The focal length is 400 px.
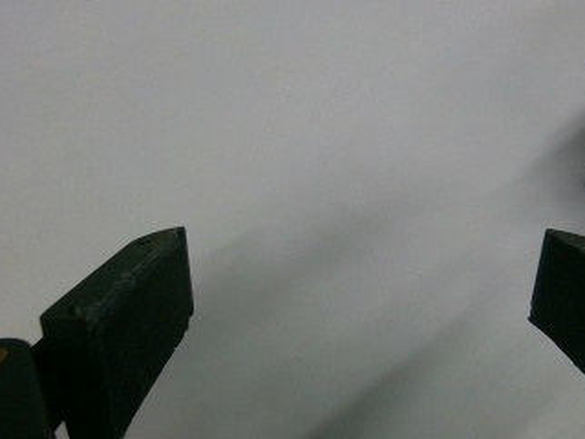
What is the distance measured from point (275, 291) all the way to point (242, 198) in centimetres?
4.2

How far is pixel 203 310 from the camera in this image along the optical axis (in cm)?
14.4

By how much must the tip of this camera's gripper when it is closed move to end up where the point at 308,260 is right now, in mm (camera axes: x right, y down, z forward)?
(-14, 9, 40)

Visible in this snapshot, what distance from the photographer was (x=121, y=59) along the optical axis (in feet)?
0.67

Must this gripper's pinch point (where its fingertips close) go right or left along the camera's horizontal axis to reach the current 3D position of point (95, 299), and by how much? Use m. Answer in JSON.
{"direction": "left", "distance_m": 0.051}

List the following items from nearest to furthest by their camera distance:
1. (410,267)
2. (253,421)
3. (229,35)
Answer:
(253,421), (410,267), (229,35)

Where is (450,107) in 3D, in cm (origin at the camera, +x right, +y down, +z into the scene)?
(7.6, -5.4, 18.4)

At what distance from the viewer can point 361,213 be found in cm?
15.9

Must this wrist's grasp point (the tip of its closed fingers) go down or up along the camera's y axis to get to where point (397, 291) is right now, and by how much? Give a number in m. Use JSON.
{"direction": "down", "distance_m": 0.020}

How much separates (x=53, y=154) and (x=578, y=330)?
196 millimetres

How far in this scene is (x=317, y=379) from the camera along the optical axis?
0.13 meters

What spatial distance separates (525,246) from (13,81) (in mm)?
242

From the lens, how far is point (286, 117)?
18.4 cm

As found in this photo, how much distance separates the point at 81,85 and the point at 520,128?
0.21 m

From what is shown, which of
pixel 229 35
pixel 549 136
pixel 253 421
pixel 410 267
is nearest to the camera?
pixel 253 421

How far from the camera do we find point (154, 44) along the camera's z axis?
0.21m

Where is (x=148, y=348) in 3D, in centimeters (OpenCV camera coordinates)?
(-2.6, 2.4, 7.6)

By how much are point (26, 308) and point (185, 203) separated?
0.214ft

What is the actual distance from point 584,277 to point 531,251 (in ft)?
0.28

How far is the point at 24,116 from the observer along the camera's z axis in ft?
0.61

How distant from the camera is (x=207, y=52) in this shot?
20.5cm

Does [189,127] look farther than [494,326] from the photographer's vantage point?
Yes

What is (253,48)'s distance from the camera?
0.675 feet

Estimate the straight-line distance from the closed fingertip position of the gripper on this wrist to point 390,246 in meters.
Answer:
0.04

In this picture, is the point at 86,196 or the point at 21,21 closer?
the point at 86,196

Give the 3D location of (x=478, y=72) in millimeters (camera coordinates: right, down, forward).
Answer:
(95, -76, 195)

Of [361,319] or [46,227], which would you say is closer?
[361,319]
